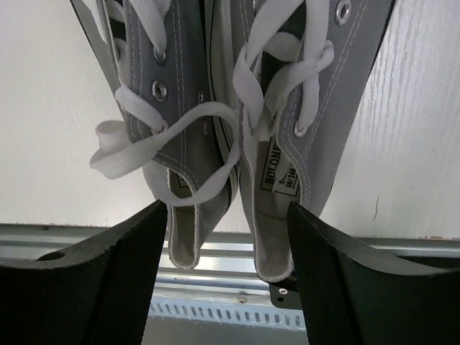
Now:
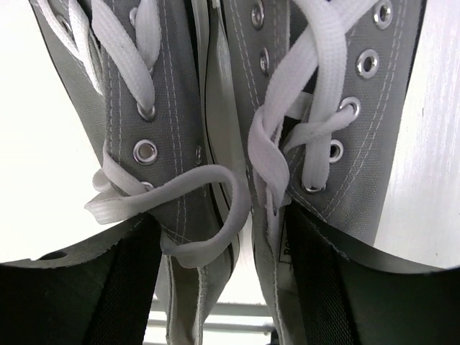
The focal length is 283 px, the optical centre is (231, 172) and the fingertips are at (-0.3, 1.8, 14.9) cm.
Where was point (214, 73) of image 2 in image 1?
[218, 18]
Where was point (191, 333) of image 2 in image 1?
[192, 250]
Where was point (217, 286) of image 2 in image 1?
[213, 211]
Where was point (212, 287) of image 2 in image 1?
[208, 210]
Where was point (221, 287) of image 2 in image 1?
[218, 215]
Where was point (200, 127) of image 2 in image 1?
[205, 70]
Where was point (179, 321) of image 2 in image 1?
[181, 243]
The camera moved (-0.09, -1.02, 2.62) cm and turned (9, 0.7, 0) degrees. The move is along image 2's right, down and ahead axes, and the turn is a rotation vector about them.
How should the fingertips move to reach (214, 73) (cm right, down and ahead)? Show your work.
Same point in image 1: (218, 18)
Lens distortion: small
Corrected for the turn = (218, 18) rotated by (-9, -0.7, 0) degrees = (216, 71)
Shift in x = 216 - 214 = 2 px, too small to triangulate
Depth by eye ≈ 15.6 cm
Right of the camera = (x - centre x) · depth / focal length = (214 - 231) · 15.6 / 283 = -0.9 cm
Down from the camera = (y - centre y) · depth / focal length = (73 - 172) · 15.6 / 283 = -5.5 cm
Offset = (right, down, depth) - fingertips = (-0.9, -5.5, 15.6) - (-0.3, 1.8, 14.9) = (-0.6, -7.3, 0.7) cm
Would closing now pinch that exact spot? no
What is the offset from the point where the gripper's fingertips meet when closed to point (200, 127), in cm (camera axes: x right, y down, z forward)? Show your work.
Same point in image 1: (205, 70)
Lens distortion: small, but the shift is too small to rely on once the turn is undone
Depth by eye ≈ 13.2 cm
Right of the camera = (x - centre x) · depth / focal length = (200 - 231) · 13.2 / 283 = -1.4 cm
Down from the camera = (y - centre y) · depth / focal length = (127 - 172) · 13.2 / 283 = -2.1 cm
Offset = (right, down, depth) - fingertips = (-1.4, -2.1, 13.2) - (-0.3, 1.8, 14.9) = (-1.1, -3.9, -1.7) cm
Would closing now pinch that exact spot? no
